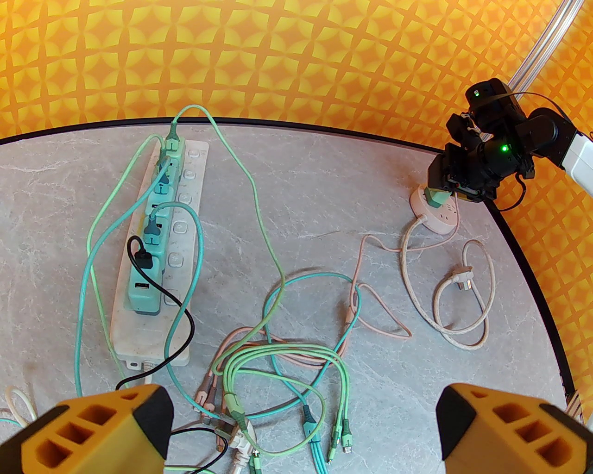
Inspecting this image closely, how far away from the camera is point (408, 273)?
0.434 meters

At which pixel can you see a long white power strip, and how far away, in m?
[176, 275], 0.293 m

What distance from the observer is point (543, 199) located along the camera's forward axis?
548 mm

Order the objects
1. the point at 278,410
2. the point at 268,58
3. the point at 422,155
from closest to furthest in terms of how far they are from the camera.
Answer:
the point at 278,410 < the point at 268,58 < the point at 422,155

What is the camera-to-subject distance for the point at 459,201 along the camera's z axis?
0.605 meters

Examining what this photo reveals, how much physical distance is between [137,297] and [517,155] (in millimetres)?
428

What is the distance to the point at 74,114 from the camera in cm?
38.6

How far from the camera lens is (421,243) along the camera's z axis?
478mm

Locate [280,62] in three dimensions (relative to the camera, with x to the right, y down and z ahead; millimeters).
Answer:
(-26, -307, 447)

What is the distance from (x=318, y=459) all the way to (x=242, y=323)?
167 mm

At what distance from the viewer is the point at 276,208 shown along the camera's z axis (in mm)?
423

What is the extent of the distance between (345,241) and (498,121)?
0.271 meters

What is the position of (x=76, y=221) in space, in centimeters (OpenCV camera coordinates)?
(-27.4, -3.2, 31.2)

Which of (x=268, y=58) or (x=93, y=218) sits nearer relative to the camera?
(x=93, y=218)

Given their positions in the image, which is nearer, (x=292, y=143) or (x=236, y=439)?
(x=236, y=439)

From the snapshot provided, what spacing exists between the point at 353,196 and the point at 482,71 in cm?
47.2

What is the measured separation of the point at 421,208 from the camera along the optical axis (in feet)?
1.657

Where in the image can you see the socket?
[440,222]

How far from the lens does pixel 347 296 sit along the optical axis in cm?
38.0
